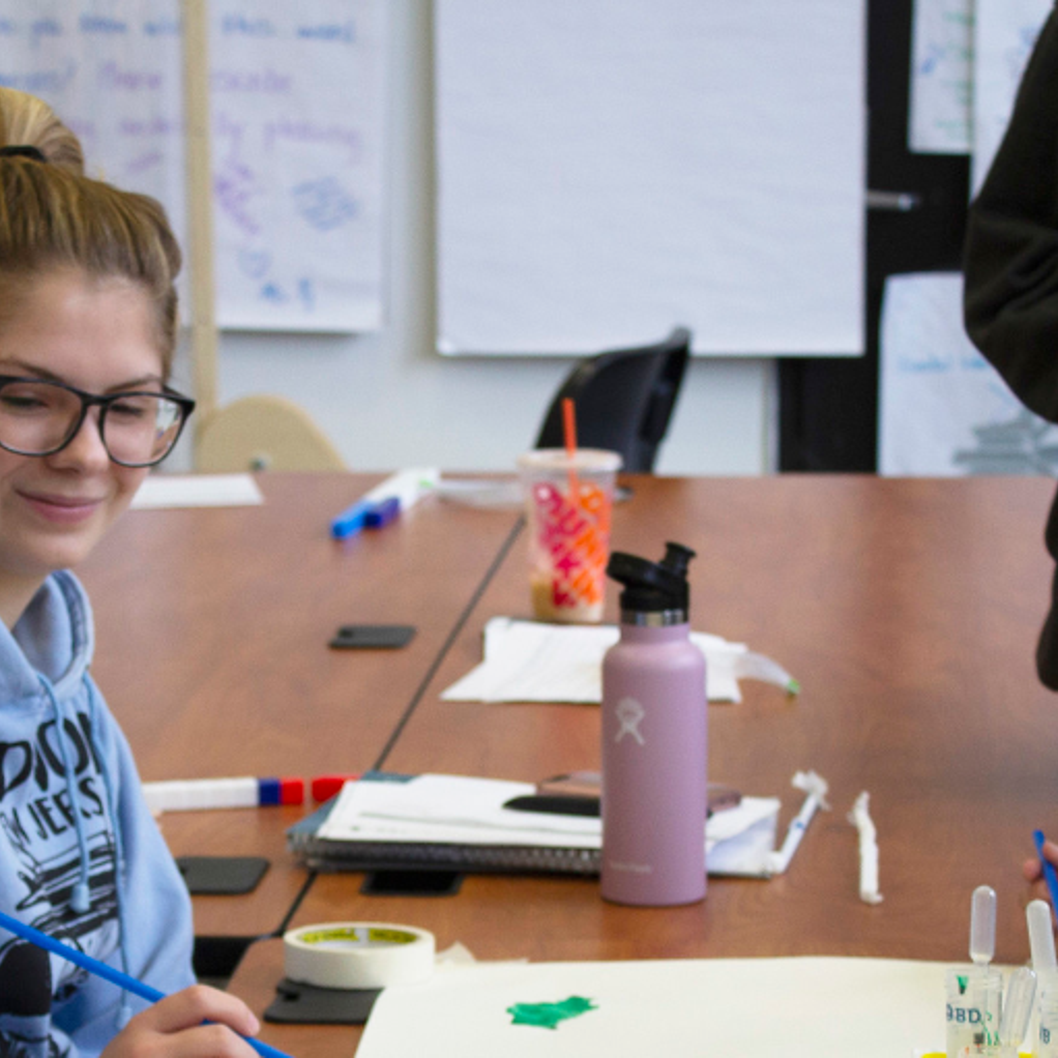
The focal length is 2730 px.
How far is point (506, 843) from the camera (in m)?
1.67
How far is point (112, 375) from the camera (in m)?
1.65
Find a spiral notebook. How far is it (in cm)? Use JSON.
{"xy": [477, 829], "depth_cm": 169.5}
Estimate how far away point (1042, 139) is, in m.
1.88
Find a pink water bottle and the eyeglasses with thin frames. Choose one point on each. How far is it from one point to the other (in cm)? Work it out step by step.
Pink water bottle: pixel (655, 742), depth ≈ 155.9 cm
Eyeglasses with thin frames: pixel (71, 408), depth ≈ 163.8 cm
Gap in the image plane ≈ 39.3 cm
Depth gap = 163.8 - 155.9 = 7.9 cm
Distance = √(gap in the image plane² + depth gap²) = √(39.3² + 7.9²) = 40.1 cm
